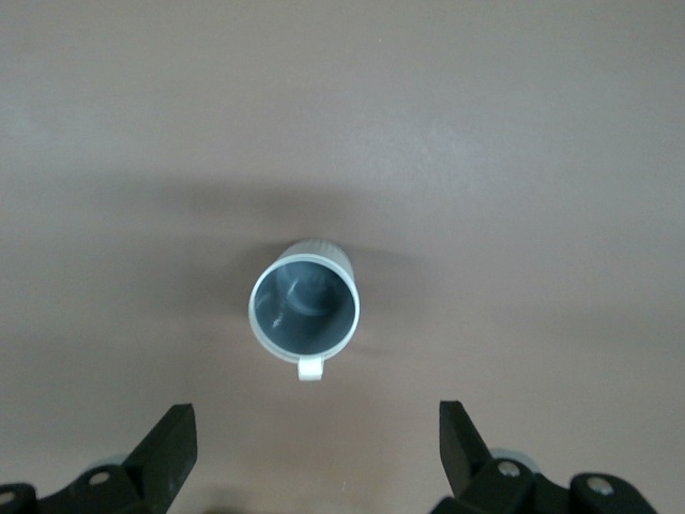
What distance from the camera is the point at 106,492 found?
0.10 meters

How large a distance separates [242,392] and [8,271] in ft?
0.85

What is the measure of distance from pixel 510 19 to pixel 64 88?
397 millimetres

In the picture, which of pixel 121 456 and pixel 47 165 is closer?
pixel 47 165

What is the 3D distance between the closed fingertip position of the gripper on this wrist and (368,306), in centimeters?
24.6

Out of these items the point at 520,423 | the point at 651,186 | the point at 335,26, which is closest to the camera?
the point at 335,26

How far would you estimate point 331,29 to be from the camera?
356mm

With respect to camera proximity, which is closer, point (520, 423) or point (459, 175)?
point (459, 175)

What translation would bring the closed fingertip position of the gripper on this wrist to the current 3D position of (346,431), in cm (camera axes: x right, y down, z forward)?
(1.2, 12.2, 27.1)

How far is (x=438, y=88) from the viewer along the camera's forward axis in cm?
36.4

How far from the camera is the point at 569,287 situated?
0.40 metres

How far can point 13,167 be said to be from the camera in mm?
383

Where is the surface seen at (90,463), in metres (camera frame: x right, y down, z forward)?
(-0.278, 0.223, 0.447)

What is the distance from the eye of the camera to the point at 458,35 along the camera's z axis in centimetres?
35.5

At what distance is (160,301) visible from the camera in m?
0.41

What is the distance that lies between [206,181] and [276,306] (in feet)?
0.44

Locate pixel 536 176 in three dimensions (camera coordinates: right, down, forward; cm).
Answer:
(17.6, -7.6, 37.9)

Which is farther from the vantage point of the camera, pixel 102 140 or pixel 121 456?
pixel 121 456

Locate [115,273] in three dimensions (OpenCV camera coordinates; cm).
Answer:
(-22.5, 1.5, 40.3)

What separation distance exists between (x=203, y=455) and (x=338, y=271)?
11.13 inches

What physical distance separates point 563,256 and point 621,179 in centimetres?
8.6

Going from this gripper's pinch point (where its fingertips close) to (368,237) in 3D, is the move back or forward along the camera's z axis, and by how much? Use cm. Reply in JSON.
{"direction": "forward", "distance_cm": 22.9}

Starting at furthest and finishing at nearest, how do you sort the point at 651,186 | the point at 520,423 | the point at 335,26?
the point at 520,423 → the point at 651,186 → the point at 335,26

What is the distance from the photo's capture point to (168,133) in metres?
0.38

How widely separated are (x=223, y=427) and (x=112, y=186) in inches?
10.49

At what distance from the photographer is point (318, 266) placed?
39.7 cm

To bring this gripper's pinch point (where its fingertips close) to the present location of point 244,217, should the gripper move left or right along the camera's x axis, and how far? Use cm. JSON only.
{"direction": "left", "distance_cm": 8.4}
